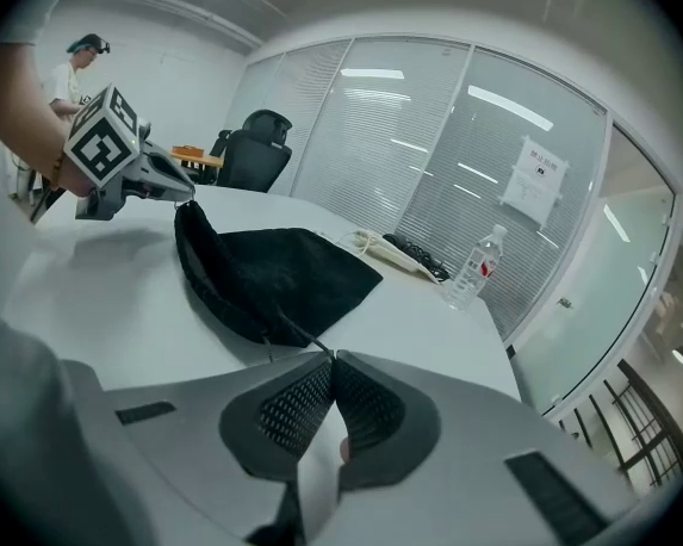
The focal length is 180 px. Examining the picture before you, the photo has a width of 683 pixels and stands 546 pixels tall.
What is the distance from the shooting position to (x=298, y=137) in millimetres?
1466

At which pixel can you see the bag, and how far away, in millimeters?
(275,268), 257 millimeters

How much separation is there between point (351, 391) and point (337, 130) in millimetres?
1732

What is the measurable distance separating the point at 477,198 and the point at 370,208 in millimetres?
735

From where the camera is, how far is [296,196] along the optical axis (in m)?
1.629

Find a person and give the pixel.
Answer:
(73, 73)

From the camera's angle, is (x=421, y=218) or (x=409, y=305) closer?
(x=409, y=305)

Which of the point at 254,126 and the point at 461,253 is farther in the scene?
the point at 461,253

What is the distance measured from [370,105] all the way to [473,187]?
1.005 meters

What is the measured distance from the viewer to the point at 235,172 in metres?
0.777

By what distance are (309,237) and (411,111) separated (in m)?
1.332

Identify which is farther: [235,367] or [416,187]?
[416,187]

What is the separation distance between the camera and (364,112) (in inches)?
44.45

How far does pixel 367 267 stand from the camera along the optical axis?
401 millimetres

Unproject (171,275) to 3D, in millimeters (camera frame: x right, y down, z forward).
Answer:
(-198, 5, 162)

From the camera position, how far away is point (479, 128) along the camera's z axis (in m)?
0.782

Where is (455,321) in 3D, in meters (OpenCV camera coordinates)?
(0.258, 0.111, 0.365)

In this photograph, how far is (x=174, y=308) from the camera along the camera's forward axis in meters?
0.136

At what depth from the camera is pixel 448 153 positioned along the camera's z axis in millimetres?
933

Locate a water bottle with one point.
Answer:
[476, 268]
